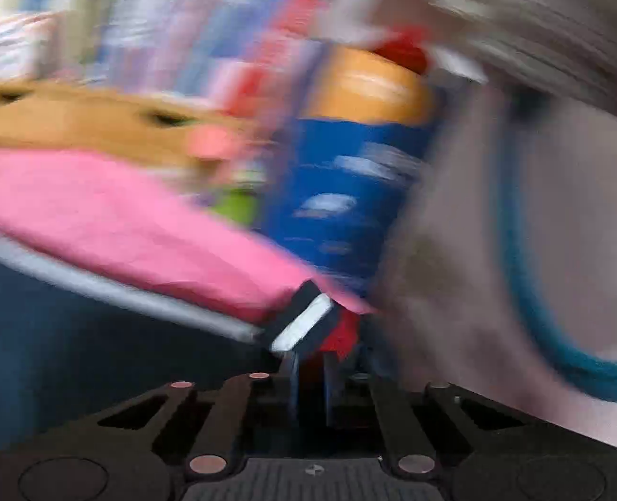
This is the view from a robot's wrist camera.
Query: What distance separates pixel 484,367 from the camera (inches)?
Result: Pixel 484,367 sits about 6.0 in away.
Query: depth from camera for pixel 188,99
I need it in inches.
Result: The camera is 17.3 in from pixel 188,99.
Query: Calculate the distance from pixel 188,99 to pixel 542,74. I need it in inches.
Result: That's roughly 17.2 in.
